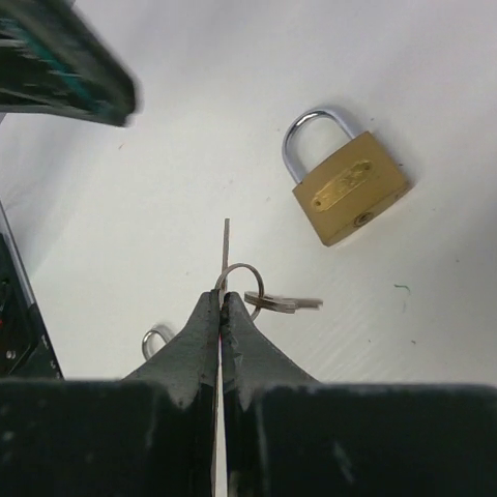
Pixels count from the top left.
I need the width of the brass padlock located at <357, 183>.
A: 9.9 cm B: 4.1 cm C: 15.5 cm D: 6.4 cm
Answer: D
Checking: how far is the brass padlock located at <357, 183> from my camera right now?
A: 101.0 cm B: 54.4 cm C: 15.8 cm D: 29.3 cm
Answer: D
